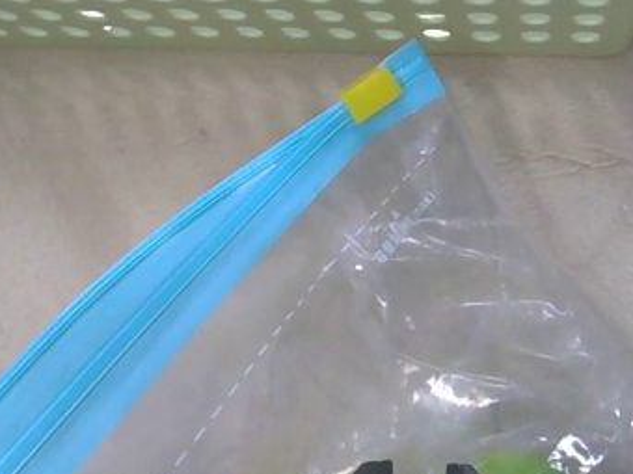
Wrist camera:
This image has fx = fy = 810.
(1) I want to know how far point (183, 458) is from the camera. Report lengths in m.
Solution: Approx. 0.275 metres.
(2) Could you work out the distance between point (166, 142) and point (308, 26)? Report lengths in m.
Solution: Approx. 0.072 metres.
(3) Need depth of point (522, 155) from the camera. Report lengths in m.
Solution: Approx. 0.259 metres.
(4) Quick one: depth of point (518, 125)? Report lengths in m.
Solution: Approx. 0.260 metres.
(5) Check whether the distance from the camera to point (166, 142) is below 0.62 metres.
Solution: Yes.
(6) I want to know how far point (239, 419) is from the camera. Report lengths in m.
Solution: Approx. 0.272 metres.
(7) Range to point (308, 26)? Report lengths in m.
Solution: Approx. 0.248 metres.
